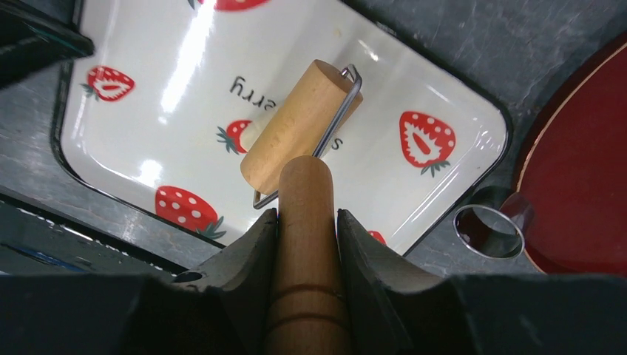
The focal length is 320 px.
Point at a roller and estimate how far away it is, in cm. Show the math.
Location: (288, 140)
Opposite edges: (254, 188), (338, 70)
Apparent size = √((338 − 254)² + (188 − 70)²) = 145 px
Physical size ≈ 9.7 cm
Distance from the camera = focal length × physical size ÷ apparent size = 320 × 9.7 ÷ 145 = 21.4 cm
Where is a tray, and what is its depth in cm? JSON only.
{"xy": [197, 66], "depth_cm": 26.3}
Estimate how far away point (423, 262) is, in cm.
35.9
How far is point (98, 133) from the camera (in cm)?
29.8
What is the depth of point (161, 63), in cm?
26.3
